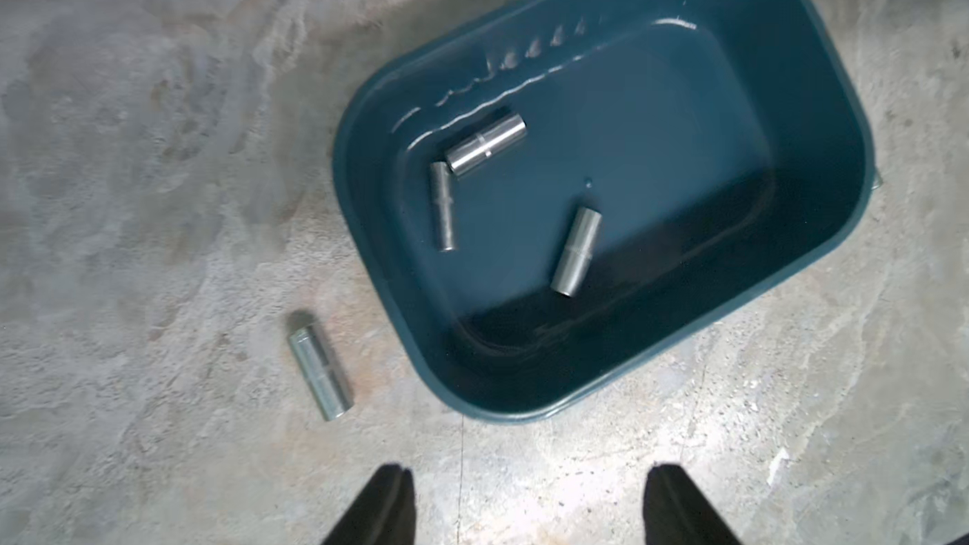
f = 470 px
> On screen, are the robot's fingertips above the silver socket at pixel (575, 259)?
no
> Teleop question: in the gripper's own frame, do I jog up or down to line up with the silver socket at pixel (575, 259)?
down
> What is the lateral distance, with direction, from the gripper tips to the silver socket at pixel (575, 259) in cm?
2.6 cm right
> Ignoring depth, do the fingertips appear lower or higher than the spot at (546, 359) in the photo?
lower
